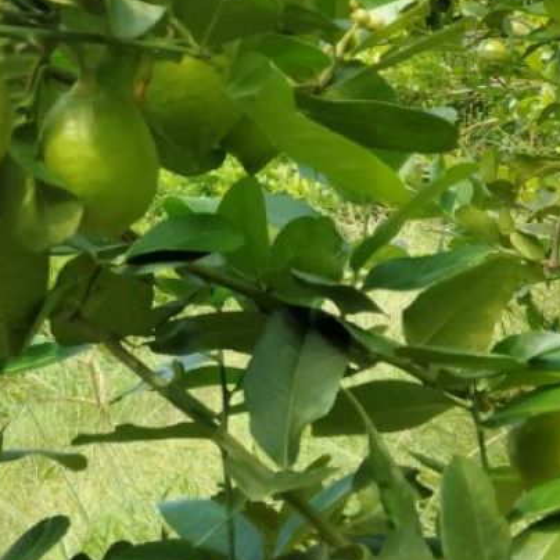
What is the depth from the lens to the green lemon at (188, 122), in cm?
57.2
